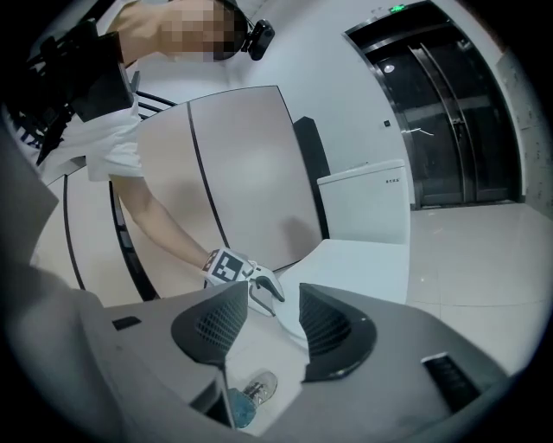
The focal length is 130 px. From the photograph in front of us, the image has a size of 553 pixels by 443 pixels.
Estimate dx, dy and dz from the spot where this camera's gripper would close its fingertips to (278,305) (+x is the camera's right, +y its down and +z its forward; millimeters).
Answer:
(23, 166, 185)

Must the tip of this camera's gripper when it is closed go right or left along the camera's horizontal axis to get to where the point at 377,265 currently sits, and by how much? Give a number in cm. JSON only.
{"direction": "right", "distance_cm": 31.8}

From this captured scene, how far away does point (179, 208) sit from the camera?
3.037 ft

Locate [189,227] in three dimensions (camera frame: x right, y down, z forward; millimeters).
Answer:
(-676, 69, 962)

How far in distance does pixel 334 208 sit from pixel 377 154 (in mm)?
1931

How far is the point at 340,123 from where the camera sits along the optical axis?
5.814 feet

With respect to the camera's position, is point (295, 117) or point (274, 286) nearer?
point (274, 286)

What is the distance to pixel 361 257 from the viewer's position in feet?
1.232

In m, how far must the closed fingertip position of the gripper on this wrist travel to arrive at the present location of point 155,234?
0.364

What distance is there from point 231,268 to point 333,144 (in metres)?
2.569

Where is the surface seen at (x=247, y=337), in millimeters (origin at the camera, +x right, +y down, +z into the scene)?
(-142, 678, 588)

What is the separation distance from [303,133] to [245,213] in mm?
859

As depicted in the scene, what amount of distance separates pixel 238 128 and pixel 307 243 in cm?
120.9

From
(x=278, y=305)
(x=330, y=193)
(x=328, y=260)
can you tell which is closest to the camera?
(x=278, y=305)

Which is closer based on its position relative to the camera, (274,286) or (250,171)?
(274,286)

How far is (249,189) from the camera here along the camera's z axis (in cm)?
104.4

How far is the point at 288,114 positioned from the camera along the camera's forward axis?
1038 mm

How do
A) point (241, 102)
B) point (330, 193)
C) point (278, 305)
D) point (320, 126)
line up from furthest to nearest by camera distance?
point (320, 126), point (241, 102), point (330, 193), point (278, 305)

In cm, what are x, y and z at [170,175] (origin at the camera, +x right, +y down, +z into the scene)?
(-82.9, -35.5, 87.6)

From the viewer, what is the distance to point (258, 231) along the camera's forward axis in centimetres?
110.2

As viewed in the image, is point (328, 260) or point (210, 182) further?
point (210, 182)

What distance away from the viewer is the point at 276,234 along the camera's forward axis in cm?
113.9

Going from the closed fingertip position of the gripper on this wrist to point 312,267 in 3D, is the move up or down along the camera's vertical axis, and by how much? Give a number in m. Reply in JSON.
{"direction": "down", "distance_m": 0.120}

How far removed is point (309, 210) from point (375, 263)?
0.888 m

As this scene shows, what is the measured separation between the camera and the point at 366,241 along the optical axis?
0.429 metres

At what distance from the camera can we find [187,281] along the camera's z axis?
3.282 feet

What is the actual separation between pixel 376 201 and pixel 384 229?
113 millimetres
